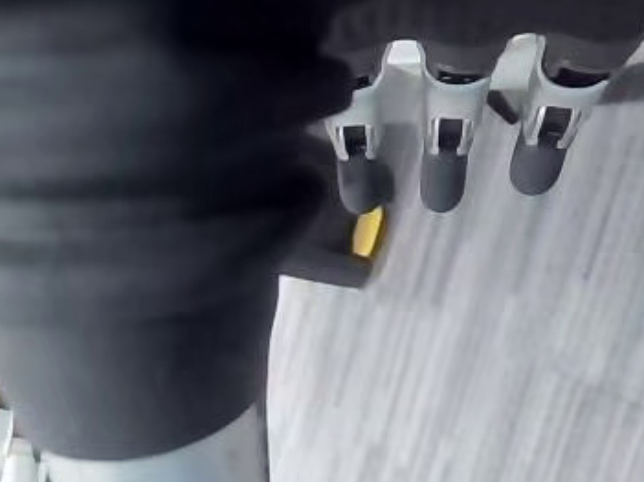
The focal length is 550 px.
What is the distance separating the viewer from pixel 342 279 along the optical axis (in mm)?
1288

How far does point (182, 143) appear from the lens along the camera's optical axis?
0.047 m

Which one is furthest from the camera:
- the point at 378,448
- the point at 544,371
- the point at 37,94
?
the point at 378,448

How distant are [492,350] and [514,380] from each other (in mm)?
71

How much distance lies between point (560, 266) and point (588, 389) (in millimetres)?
194

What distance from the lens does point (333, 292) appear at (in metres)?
1.439

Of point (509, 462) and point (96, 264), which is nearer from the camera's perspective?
point (96, 264)

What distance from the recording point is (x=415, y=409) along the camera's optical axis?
1038 millimetres

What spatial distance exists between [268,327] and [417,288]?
108.3 cm

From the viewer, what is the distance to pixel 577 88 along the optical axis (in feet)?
0.403

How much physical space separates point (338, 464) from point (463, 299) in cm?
51.8

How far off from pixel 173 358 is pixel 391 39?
2.18 inches

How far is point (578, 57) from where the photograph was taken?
0.342 feet

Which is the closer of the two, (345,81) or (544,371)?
(345,81)

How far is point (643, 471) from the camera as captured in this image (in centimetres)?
62.5

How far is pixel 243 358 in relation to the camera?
0.199ft

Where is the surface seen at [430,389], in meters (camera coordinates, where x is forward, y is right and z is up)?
(1.014, 0.204, -0.280)

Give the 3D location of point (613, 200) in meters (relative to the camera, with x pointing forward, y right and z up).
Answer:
(0.771, 0.417, 0.059)

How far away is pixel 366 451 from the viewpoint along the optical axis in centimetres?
114.4

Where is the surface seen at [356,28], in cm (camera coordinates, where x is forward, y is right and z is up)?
(6.9, 0.4, 2.5)

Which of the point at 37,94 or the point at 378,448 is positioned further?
the point at 378,448

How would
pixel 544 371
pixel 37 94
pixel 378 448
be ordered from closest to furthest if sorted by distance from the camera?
1. pixel 37 94
2. pixel 544 371
3. pixel 378 448

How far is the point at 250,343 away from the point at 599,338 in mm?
784
